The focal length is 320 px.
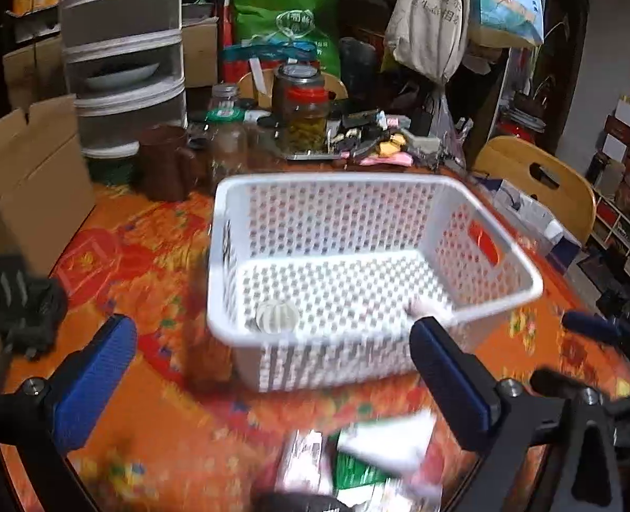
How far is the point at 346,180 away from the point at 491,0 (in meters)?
0.756

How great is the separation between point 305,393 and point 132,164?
1.582 feet

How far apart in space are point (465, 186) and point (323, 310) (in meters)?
0.500

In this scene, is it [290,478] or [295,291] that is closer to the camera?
[290,478]

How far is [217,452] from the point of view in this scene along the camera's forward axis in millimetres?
240

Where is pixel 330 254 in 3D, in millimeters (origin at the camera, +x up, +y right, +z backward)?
(2, 21, -428)

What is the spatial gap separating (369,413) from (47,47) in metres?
1.169

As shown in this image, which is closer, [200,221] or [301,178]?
[301,178]

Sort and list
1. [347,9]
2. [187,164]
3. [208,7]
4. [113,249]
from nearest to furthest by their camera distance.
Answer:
[113,249] < [187,164] < [208,7] < [347,9]

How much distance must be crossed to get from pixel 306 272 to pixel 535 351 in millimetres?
337

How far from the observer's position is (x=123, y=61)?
0.429 meters

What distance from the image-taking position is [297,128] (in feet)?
2.019

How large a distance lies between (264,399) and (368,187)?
0.263m

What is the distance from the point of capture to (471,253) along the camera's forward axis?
0.367m

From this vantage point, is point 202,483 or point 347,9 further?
point 347,9

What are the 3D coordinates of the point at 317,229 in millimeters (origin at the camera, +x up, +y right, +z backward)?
(32, 3, -403)

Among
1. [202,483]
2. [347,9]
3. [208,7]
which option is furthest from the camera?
[347,9]

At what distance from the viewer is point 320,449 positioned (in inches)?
9.81

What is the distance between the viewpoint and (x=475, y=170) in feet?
2.648

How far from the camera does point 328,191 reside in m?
0.374

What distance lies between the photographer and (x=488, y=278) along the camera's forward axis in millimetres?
336

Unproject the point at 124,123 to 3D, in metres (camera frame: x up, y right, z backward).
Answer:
(0.227, -0.327, -0.456)

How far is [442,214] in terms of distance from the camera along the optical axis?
413mm
